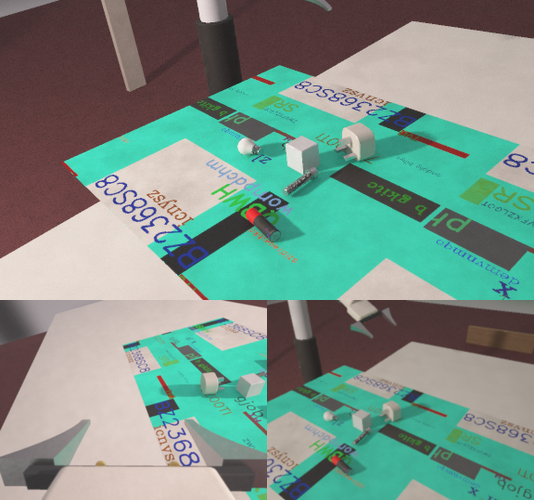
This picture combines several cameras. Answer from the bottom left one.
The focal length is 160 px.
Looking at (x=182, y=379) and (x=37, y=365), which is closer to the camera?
(x=182, y=379)

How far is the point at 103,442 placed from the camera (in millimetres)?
301

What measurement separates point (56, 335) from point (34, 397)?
611 millimetres

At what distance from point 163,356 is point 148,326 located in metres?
0.318

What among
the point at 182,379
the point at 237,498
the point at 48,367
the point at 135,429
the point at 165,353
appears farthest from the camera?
the point at 48,367

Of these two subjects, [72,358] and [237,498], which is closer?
[237,498]

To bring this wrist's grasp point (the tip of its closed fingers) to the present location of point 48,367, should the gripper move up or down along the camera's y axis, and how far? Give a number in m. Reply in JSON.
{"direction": "up", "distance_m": 0.146}

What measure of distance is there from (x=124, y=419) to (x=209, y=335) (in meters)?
0.445

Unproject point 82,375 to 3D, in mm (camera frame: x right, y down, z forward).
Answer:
(-168, -80, 511)

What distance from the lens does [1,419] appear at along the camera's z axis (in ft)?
5.248

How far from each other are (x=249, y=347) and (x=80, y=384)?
0.502 meters

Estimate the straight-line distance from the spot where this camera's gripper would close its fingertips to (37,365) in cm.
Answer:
66.8

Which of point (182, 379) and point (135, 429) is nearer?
point (135, 429)

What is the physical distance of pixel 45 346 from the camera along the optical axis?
819mm

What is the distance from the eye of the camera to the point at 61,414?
38.6 cm

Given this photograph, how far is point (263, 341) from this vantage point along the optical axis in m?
0.448

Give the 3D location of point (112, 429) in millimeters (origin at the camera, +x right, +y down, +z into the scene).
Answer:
(-44, 60, 322)

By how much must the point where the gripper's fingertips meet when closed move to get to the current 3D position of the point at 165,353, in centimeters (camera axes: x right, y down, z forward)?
(10.1, -17.0, 36.9)

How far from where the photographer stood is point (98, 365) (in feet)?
1.778

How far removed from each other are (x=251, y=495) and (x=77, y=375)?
19.95 inches

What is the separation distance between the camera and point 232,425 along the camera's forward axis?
0.894ft

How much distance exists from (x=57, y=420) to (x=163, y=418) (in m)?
0.252

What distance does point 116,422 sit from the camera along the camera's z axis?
33.2 cm

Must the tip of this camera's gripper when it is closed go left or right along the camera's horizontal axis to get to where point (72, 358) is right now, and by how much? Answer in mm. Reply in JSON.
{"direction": "left", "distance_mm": 252}

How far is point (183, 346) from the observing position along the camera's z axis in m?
0.520

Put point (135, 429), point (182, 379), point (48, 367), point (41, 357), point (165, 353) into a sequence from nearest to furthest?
point (135, 429) < point (182, 379) < point (165, 353) < point (48, 367) < point (41, 357)

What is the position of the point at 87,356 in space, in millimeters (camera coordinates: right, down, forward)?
(-182, -175, 619)
